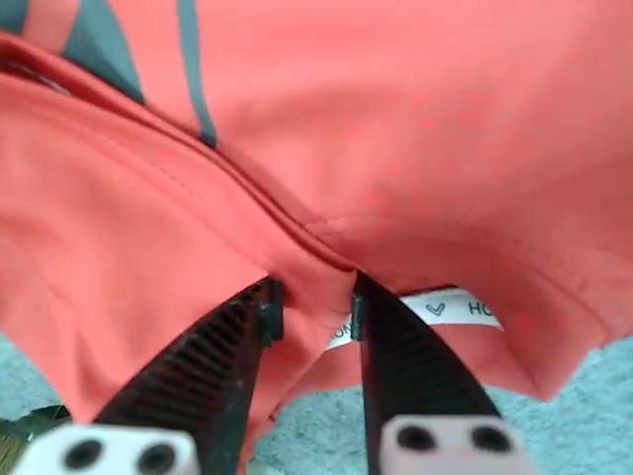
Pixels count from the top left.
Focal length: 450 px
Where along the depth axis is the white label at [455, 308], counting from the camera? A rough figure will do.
Estimated at 5 in.
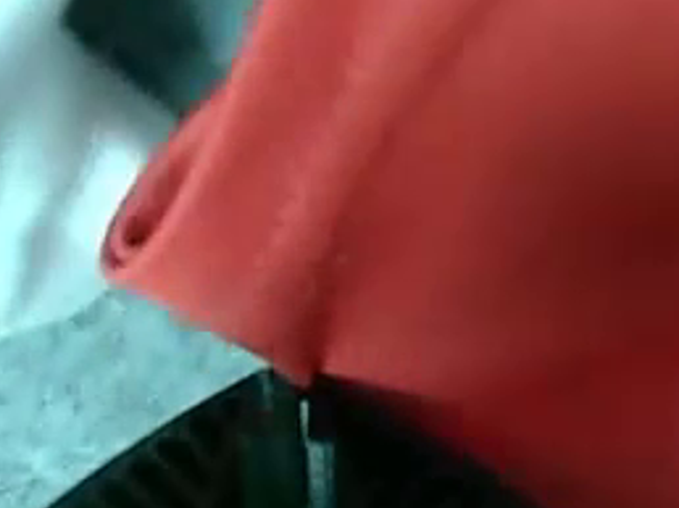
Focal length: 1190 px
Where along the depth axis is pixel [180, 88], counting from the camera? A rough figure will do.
Estimated at 5 in.
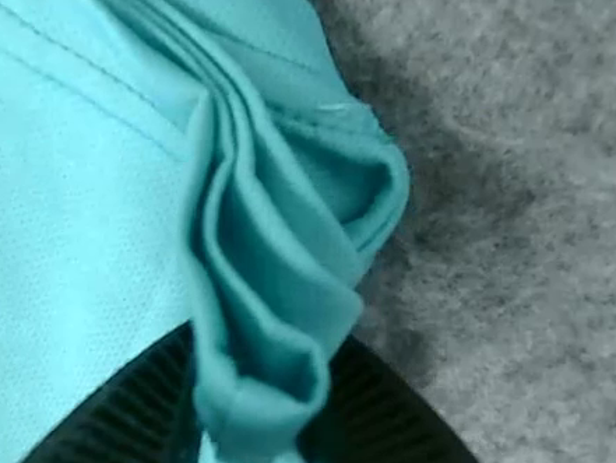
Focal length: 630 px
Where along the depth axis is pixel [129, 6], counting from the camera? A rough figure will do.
Estimated at 5 in.
